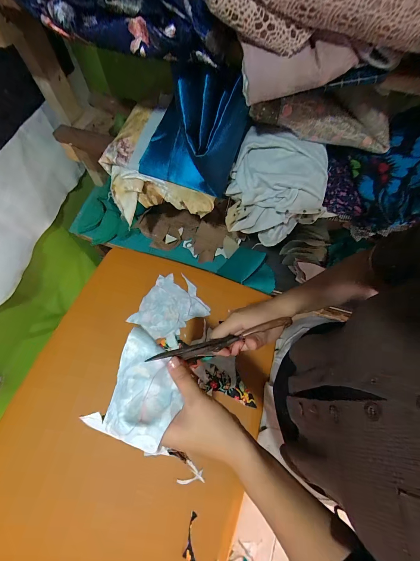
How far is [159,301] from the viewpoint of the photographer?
1.944ft

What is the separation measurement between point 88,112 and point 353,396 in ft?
2.799

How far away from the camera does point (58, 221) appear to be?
0.805 m

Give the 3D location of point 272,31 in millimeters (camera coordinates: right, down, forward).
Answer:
(70, -278, 279)

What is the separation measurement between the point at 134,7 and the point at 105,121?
0.484 metres

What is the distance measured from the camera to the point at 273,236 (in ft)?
1.778

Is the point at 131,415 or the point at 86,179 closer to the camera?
the point at 131,415

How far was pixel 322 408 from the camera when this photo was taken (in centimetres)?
25.6

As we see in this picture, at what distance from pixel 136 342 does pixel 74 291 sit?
831 mm

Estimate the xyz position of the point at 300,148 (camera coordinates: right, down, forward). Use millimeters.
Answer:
(165, -240, 454)

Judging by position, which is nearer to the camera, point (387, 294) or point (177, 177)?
point (387, 294)

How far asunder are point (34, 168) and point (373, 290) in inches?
32.98

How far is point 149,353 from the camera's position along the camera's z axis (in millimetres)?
273

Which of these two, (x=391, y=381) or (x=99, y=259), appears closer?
(x=391, y=381)

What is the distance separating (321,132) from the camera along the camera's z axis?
0.438 meters

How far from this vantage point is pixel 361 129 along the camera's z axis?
1.403ft

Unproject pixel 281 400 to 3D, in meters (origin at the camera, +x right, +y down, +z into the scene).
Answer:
(0.116, 0.193, 0.402)

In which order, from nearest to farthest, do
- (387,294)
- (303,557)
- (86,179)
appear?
(303,557) < (387,294) < (86,179)

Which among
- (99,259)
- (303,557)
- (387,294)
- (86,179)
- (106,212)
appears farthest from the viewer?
(99,259)

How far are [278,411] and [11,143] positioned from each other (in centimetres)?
83.1

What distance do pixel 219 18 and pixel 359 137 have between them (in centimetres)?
30.0

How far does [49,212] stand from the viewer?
743 millimetres

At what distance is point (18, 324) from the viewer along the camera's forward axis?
0.786m
